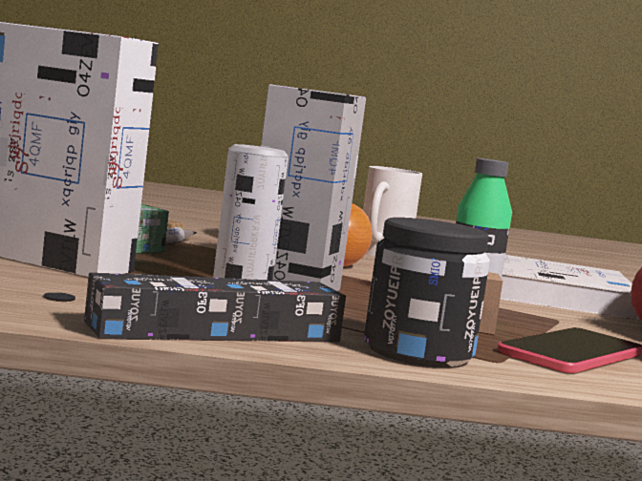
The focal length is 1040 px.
the coin at (59, 297) z-depth: 831 mm
the jar at (427, 292) z-depth: 755 mm
the box at (55, 147) z-depth: 930 mm
